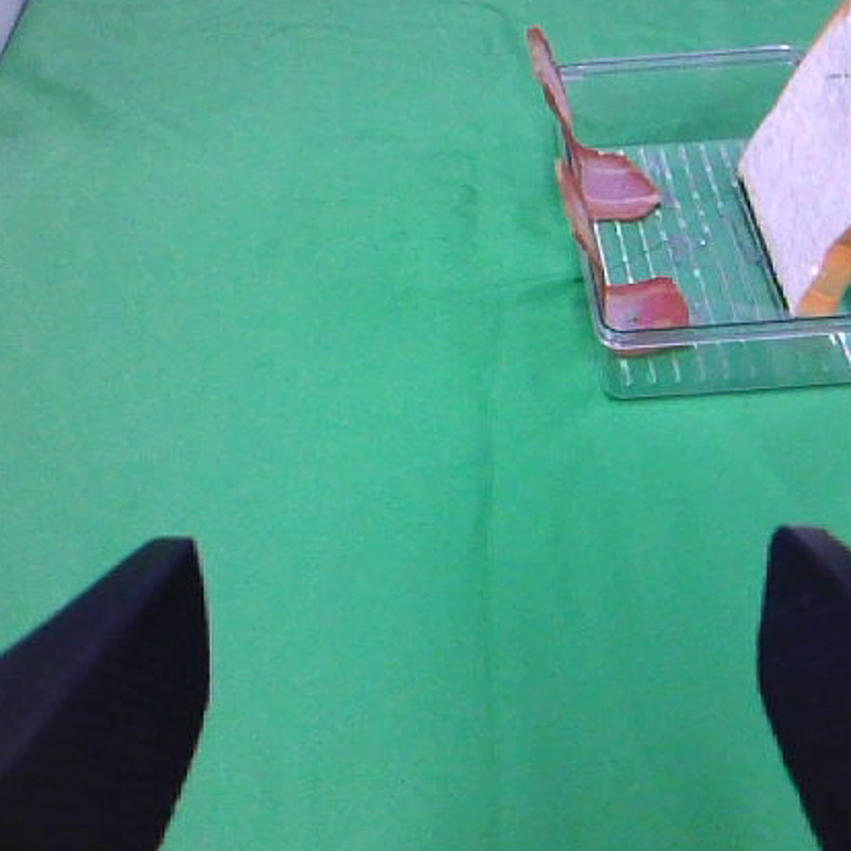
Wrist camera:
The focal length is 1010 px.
Depth to the bread slice seen at <841, 157>, please. [centimeters] 43.9 cm.
Tell me which way, left or right, the TCP should go for the bread slice seen at <841, 157>. Right.
